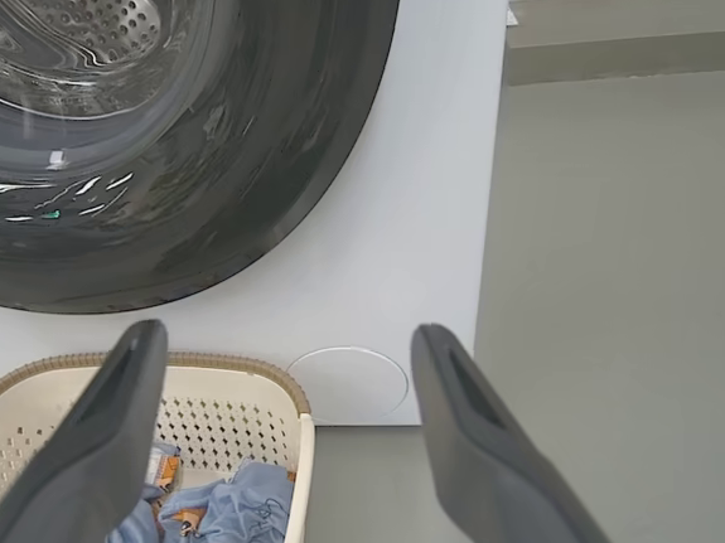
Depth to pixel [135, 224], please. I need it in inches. 14.5
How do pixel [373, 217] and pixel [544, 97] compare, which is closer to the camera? pixel [373, 217]
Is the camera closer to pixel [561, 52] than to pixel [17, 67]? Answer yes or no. no
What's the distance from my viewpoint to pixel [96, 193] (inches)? 14.6
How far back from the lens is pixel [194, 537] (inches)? 16.6
